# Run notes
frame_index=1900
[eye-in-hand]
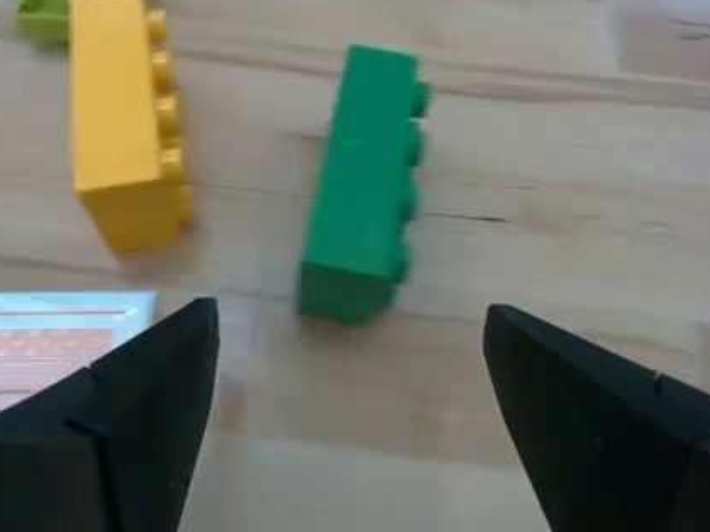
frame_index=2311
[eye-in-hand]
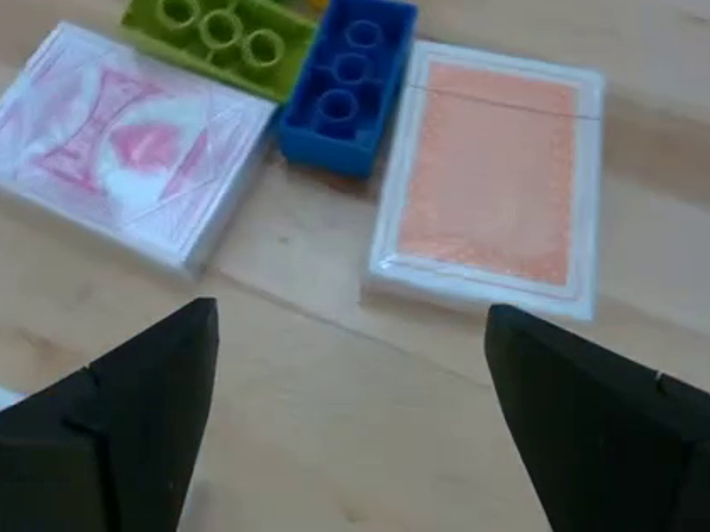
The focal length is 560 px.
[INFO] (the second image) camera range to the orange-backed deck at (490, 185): 7 inches
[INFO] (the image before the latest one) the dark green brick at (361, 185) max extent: 3 inches
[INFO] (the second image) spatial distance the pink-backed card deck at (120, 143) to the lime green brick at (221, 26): 2 inches
